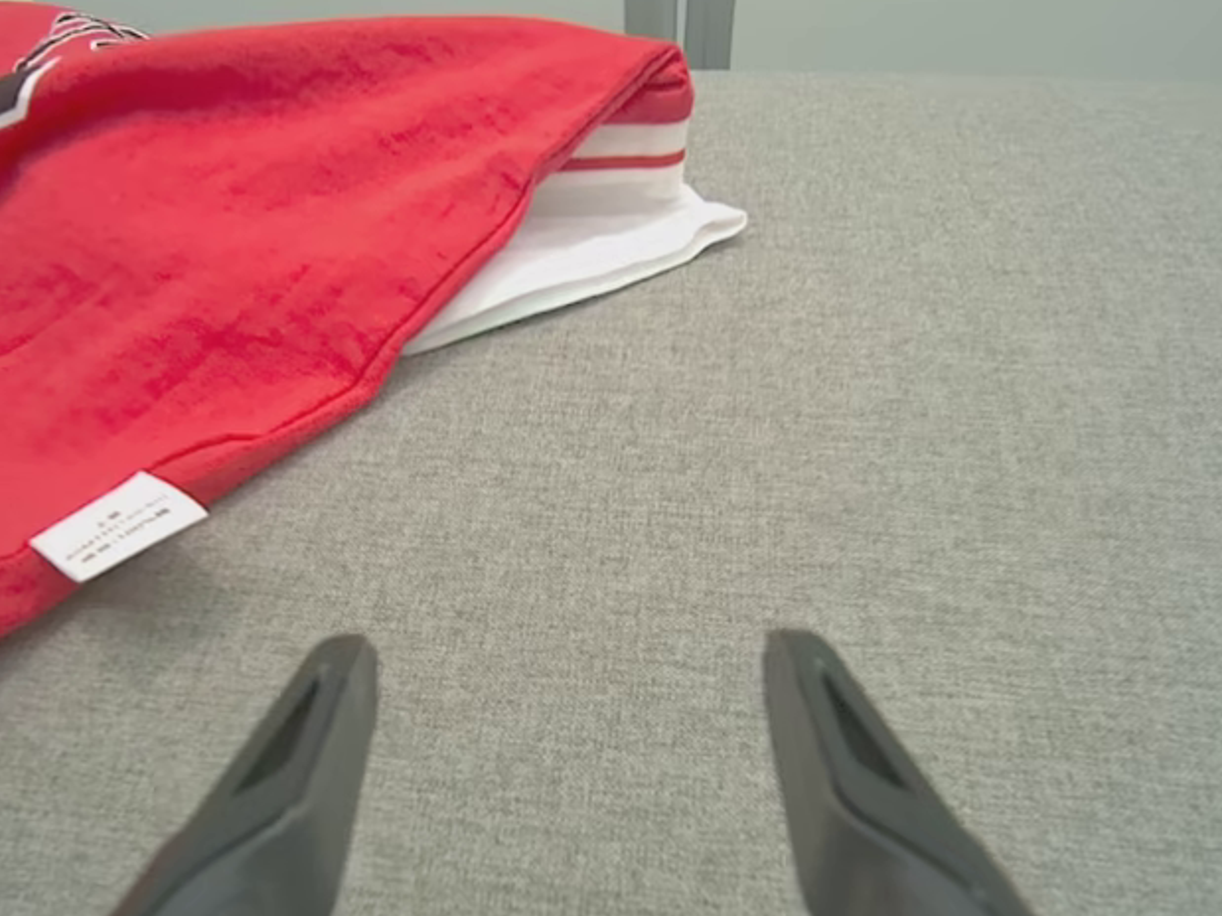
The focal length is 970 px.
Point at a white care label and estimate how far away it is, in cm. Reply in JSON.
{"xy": [143, 510], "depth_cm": 19.1}
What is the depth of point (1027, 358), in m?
0.237
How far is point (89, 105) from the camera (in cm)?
24.8
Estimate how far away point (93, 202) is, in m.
0.240
